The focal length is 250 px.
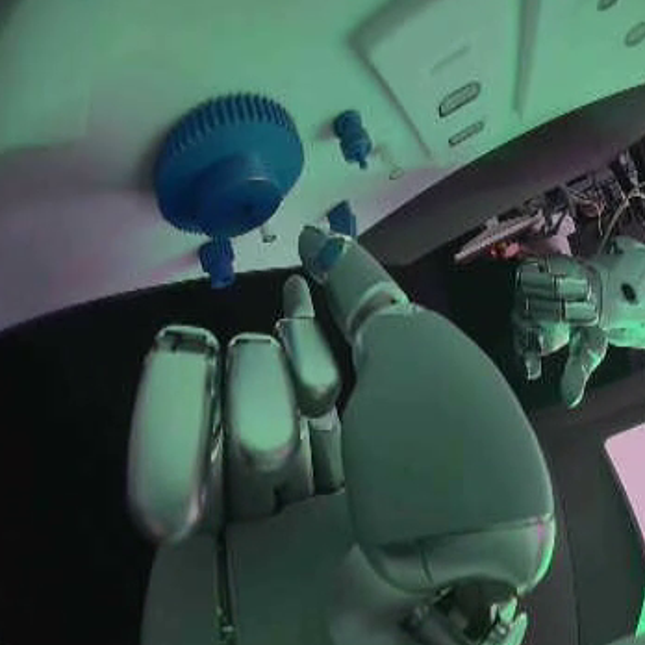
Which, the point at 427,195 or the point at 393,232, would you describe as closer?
the point at 427,195

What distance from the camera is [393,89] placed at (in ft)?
0.26

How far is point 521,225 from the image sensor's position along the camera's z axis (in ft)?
3.67

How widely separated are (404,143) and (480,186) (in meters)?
0.19

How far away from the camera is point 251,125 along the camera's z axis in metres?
0.07

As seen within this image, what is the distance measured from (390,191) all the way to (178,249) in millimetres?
157

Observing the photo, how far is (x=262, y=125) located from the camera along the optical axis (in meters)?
0.07

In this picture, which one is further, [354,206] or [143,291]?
[354,206]

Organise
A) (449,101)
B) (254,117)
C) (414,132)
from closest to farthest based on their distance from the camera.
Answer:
(254,117), (449,101), (414,132)

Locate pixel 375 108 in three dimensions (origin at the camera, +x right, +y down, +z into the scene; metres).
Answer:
(0.022, -0.078, 0.097)

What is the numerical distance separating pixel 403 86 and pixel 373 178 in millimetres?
81

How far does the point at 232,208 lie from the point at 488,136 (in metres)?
0.17

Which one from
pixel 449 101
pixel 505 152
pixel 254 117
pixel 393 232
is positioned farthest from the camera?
pixel 393 232

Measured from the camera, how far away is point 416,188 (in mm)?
199

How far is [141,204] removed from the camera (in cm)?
8.7

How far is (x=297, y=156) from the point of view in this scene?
8.9 cm

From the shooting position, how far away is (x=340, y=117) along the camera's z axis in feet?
0.32

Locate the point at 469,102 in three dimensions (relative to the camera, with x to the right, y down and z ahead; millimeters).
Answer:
(71, -91, 95)

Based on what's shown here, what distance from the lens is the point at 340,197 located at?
0.17 metres

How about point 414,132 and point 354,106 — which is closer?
point 354,106

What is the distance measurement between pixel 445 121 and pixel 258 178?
100mm

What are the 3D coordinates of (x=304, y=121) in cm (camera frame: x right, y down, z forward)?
(-0.9, -6.6, 9.2)

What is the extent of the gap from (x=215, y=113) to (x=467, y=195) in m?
0.30
